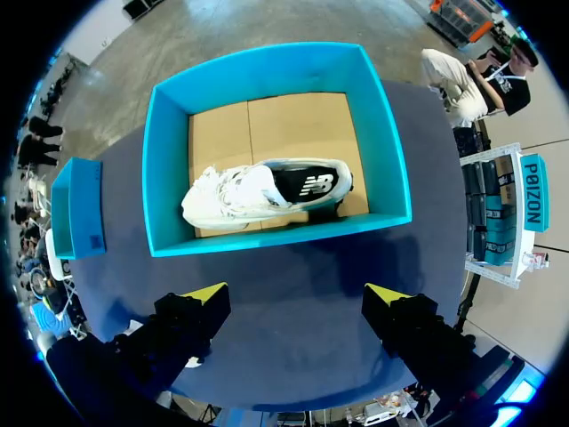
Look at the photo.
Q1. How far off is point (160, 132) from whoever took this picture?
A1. Around 23.7 cm.

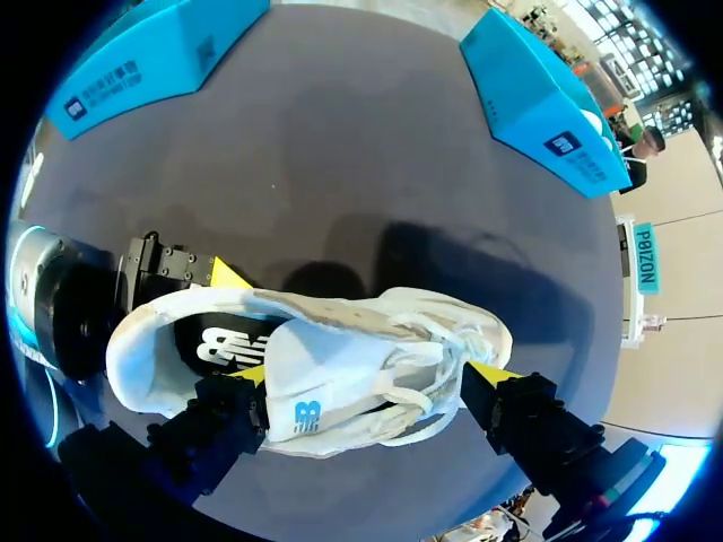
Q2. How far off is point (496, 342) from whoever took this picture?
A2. Around 16.6 cm.

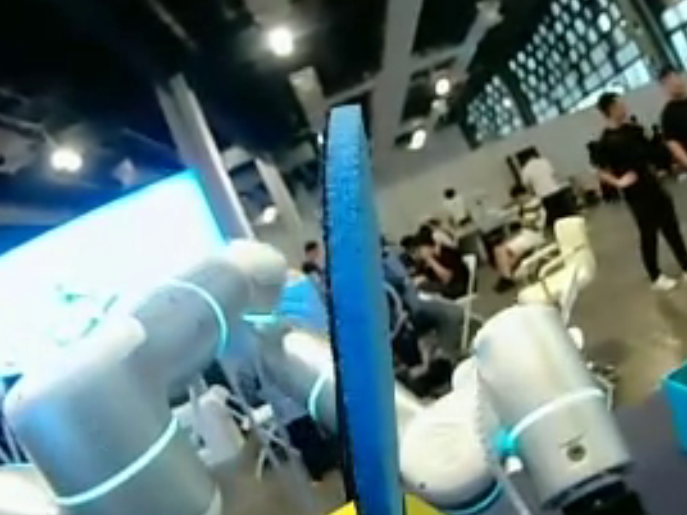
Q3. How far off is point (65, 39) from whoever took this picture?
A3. Around 458.3 cm.

